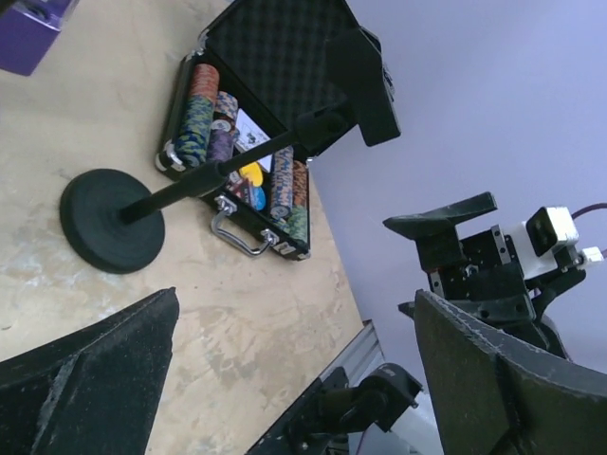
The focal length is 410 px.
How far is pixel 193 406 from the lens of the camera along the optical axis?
43.3 cm

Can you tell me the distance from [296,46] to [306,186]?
22.8 cm

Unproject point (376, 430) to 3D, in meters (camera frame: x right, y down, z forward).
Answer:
(0.136, 0.381, 0.751)

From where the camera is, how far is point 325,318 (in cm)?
73.3

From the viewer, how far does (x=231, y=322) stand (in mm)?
522

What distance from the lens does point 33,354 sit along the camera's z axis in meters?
0.089

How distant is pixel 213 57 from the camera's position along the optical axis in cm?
60.3

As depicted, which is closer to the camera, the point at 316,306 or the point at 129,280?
the point at 129,280

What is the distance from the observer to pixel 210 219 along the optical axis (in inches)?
21.64

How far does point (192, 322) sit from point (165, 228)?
0.368 ft

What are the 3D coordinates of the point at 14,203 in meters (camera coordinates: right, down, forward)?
(-0.241, -0.020, 0.345)

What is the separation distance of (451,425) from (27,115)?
0.428 meters

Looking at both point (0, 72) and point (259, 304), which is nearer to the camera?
point (0, 72)

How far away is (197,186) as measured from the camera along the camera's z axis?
0.353 m

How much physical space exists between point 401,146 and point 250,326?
0.476 meters

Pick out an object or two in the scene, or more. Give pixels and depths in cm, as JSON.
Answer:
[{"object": "open case", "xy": [279, 57], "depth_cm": 64.4}]

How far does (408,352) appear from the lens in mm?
856

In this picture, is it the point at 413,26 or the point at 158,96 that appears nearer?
the point at 158,96
